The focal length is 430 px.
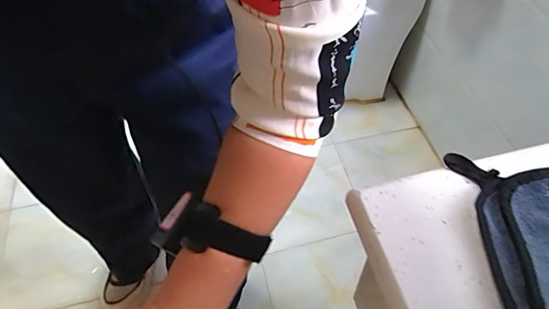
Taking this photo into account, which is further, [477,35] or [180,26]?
[477,35]

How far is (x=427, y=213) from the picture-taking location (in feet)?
1.052

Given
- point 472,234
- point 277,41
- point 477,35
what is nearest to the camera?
point 277,41

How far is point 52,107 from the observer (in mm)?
443

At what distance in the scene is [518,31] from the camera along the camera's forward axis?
805 mm

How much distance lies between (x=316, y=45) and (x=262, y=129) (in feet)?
0.275

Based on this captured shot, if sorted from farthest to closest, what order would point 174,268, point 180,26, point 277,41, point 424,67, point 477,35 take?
point 424,67 → point 477,35 → point 180,26 → point 174,268 → point 277,41

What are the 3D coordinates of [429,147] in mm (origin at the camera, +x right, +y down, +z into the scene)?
(467, -20, 1256)

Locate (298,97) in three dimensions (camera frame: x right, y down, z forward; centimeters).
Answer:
(1.8, -4.1, 31.0)

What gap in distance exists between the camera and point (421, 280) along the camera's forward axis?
0.944ft

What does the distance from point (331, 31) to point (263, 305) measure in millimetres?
876

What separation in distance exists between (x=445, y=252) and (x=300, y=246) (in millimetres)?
810

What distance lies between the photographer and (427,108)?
1.227 metres

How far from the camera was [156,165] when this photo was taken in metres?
0.596

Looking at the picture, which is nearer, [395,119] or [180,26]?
[180,26]

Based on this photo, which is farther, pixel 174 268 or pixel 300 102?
pixel 174 268

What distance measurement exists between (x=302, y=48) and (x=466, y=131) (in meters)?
0.954

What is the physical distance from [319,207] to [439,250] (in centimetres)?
81.3

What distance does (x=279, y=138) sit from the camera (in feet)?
1.070

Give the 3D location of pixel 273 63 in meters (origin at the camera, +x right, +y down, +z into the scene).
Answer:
(0.000, -0.061, 0.287)

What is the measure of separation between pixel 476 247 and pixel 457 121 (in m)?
0.894

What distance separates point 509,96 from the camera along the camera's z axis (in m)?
0.893

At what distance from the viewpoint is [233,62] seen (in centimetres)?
46.0
